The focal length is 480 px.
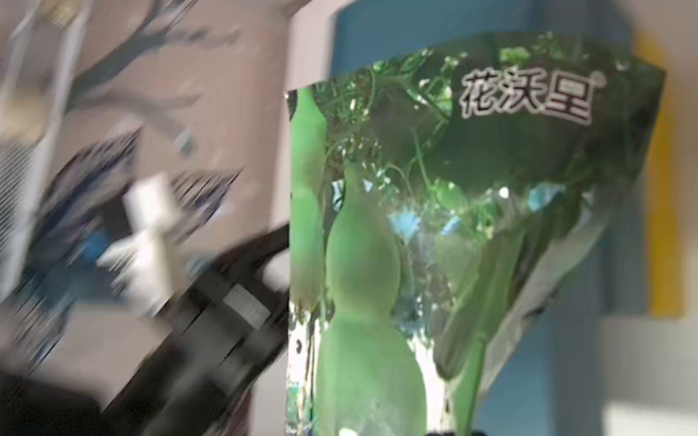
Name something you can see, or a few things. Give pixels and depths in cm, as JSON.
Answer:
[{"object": "green-and-white seed bag", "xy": [429, 217], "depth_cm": 10.0}]

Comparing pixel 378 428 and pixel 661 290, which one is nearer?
pixel 378 428

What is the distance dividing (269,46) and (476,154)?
0.922 meters

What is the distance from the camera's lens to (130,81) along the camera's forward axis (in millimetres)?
801

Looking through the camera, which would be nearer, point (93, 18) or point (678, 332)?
point (678, 332)

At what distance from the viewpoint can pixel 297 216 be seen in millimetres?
147

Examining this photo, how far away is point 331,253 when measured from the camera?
133 mm

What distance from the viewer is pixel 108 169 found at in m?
0.779

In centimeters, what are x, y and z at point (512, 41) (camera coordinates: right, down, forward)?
(3.3, -3.3, 9.1)

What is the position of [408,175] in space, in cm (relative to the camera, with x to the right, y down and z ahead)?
(1.4, -0.9, 10.7)

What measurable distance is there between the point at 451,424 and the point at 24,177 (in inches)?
28.24

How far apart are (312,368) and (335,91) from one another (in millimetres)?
71

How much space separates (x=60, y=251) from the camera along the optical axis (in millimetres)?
739

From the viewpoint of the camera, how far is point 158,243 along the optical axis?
0.315 m

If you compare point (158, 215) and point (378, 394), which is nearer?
point (378, 394)

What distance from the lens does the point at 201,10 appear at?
2.866 feet

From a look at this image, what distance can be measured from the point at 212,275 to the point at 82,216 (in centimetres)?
53.5

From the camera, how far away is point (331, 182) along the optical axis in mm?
133
